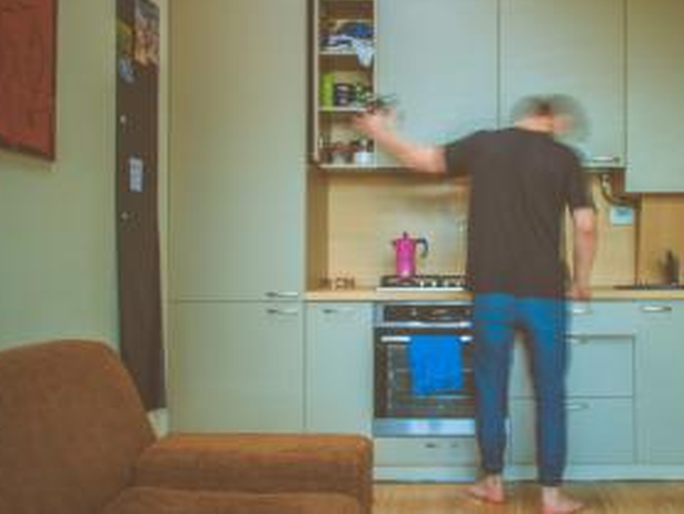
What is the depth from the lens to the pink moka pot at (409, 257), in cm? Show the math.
Edge pixels: (405, 231), (405, 279)
Actual size across the line of sight ≈ 22.8 cm
Apparent size = 279 − 231 = 48 px
Focal length ≈ 980 px
Depth = focal length × actual size ÷ apparent size = 980 × 22.8 ÷ 48 = 465.5 cm
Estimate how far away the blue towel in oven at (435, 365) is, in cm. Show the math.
Edge pixels: (434, 334), (434, 395)
Actual size across the line of sight ≈ 26.1 cm
Apparent size = 395 − 334 = 61 px
Depth = focal length × actual size ÷ apparent size = 980 × 26.1 ÷ 61 = 419.3 cm
